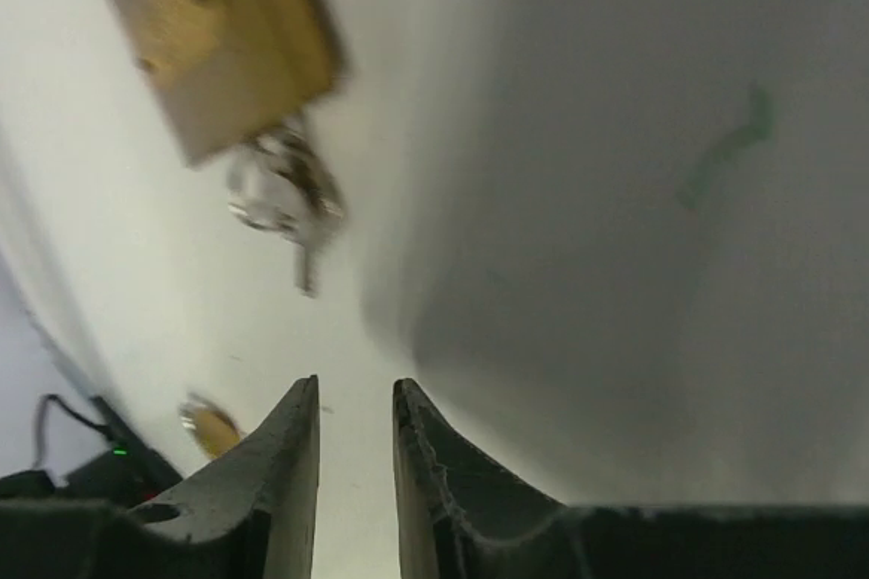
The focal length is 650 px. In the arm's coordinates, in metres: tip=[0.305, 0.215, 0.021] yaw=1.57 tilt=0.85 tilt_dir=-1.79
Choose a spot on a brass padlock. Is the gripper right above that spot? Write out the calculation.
Brass padlock: at (222, 17)
Going straight down, the gripper lands at: (401, 359)
Gap right in the image ≈ -0.035 m
Gap up in the image ≈ 0.074 m
Image right, in the arm's axes = (cos(yaw), sin(yaw)) = (cos(1.57), sin(1.57)) = (0.001, 1.000)
Image up, in the arm's axes = (-sin(yaw), cos(yaw)) = (-1.000, 0.001)
Move = gap right × image right + gap up × image up = -0.035 × (0.001, 1.000) + 0.074 × (-1.000, 0.001) = (-0.074, -0.035) m
Target = tip + move = (0.305, 0.215) + (-0.074, -0.035) = (0.231, 0.180) m
Distance to move = √((-0.074)² + (-0.035)²) = 0.082 m
Lined up (within 0.02 m)? 0.082 ≥ 0.02, so no
